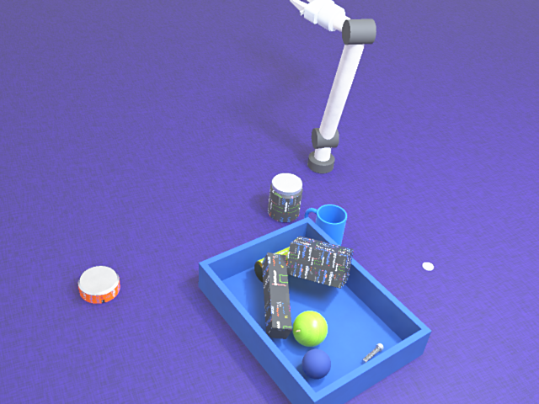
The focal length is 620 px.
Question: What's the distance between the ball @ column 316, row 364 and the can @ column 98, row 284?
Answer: About 0.49 m apart.

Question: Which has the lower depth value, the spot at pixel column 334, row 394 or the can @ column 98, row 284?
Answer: The closer one is the spot at pixel column 334, row 394.

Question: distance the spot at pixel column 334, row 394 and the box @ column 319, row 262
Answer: About 0.29 m apart.

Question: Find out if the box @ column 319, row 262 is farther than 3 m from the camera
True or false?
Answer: False.

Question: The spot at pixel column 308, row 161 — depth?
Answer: About 1.75 m.

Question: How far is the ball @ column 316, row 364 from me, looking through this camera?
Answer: Estimated at 1.18 m.

